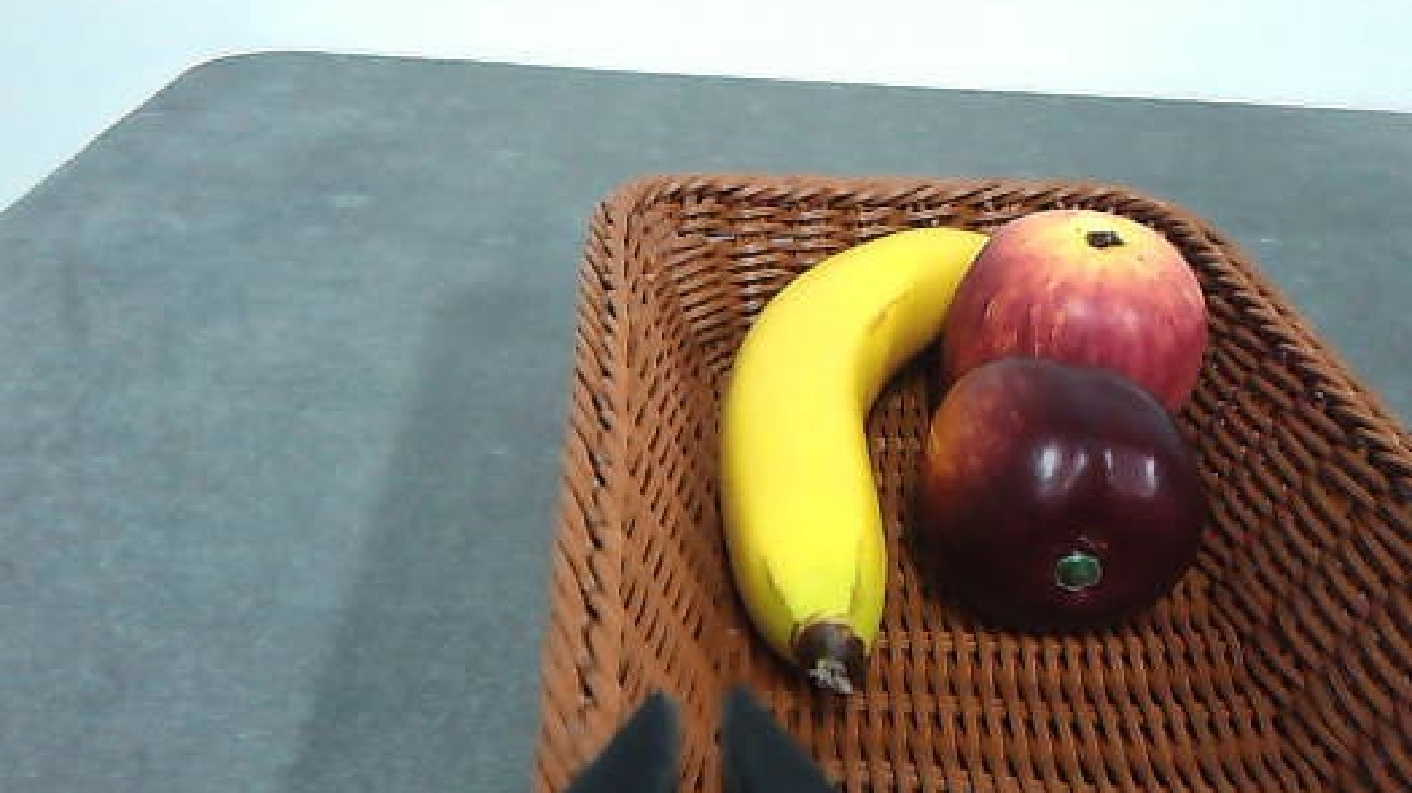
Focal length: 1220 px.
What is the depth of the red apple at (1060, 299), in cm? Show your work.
True size ≈ 6.4 cm
Opposite edges: (962, 284), (1209, 323)
Size in pixels = √((1209 − 962)² + (323 − 284)²) = 250 px
Depth = focal length × true size / size in pixels = 1220 × 6.4 / 250 = 31.2 cm
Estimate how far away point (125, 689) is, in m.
0.277
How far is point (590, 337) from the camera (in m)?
0.303
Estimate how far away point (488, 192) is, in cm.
53.4
